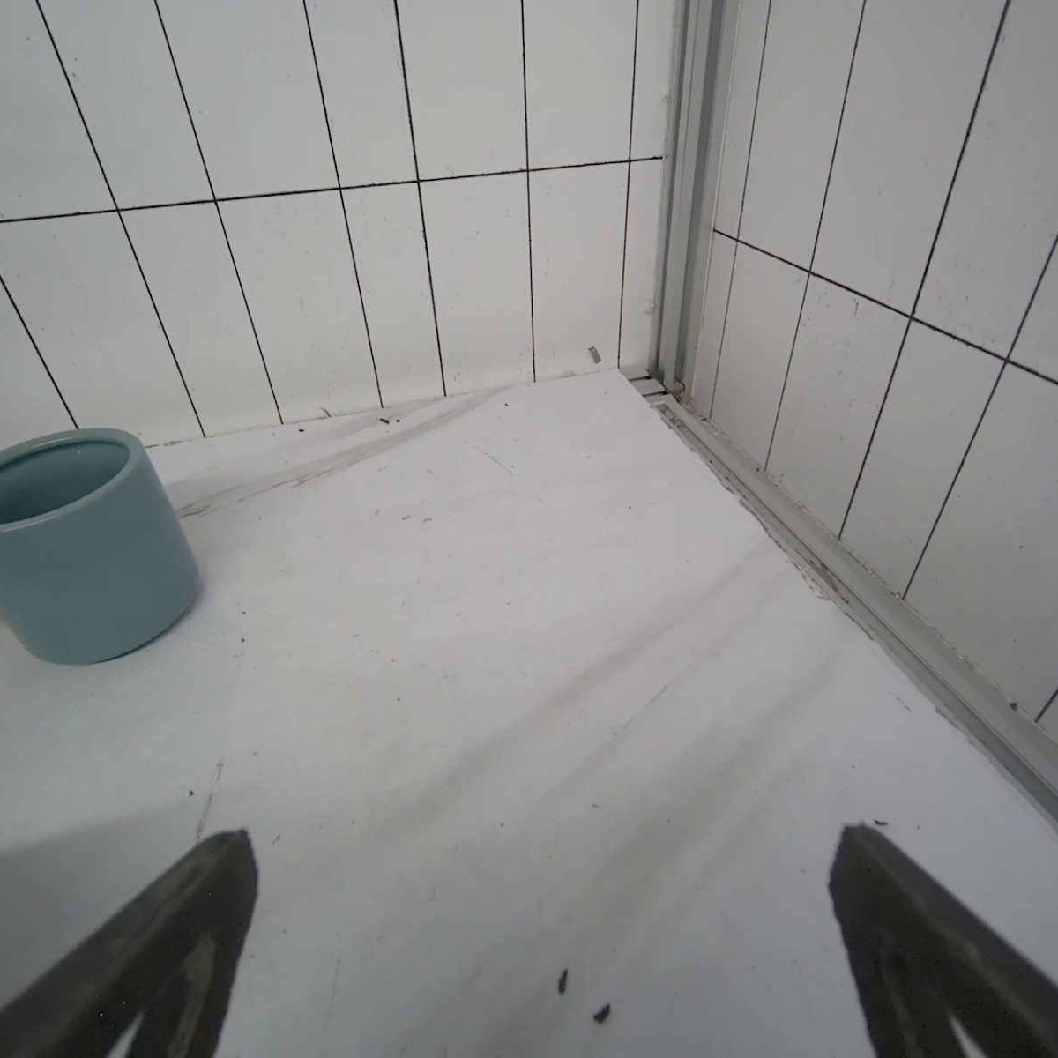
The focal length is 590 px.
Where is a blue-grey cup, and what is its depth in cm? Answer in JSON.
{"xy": [52, 519], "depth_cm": 22.0}
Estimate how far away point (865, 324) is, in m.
0.33
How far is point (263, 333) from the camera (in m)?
0.42
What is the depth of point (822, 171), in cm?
33.5
